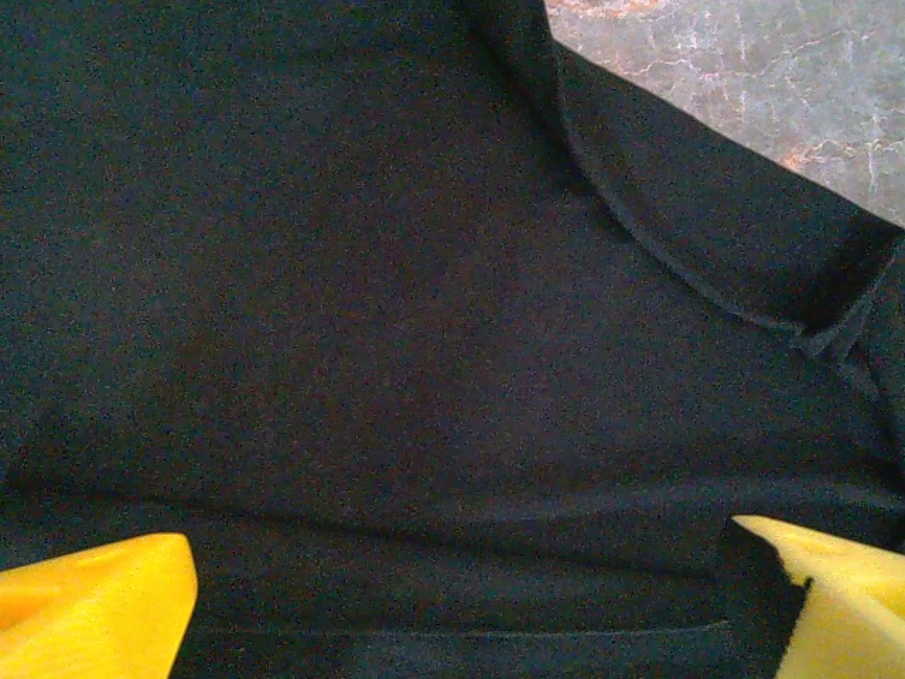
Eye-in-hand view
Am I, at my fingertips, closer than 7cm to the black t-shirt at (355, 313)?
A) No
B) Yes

A

